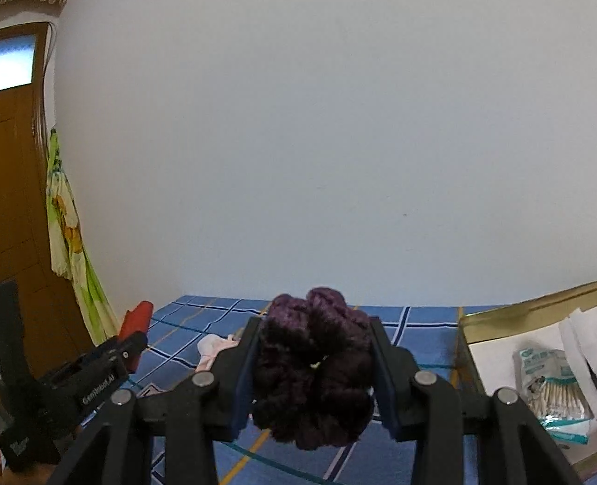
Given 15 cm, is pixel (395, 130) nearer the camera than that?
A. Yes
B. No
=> B
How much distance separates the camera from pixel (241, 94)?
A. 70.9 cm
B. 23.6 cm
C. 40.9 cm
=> C
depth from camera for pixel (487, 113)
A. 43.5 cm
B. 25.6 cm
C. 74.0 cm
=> B
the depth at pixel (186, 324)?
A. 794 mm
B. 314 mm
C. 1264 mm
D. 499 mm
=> D
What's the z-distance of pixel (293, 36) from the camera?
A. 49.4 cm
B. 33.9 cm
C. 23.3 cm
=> B
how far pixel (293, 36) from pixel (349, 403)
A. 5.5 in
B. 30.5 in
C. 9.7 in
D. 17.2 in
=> D
